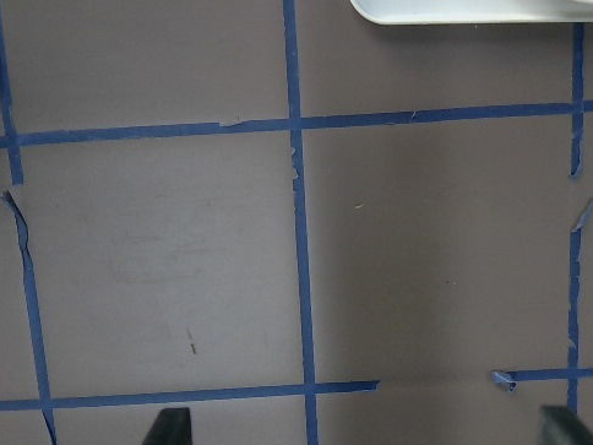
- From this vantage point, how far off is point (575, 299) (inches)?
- about 19.4 in
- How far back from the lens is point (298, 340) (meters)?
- about 0.510 m
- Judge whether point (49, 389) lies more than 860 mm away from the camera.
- no
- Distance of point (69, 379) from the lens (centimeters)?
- about 52.2 cm
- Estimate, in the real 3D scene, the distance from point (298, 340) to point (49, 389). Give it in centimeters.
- about 23.0 cm
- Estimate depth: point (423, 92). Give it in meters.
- about 0.470 m
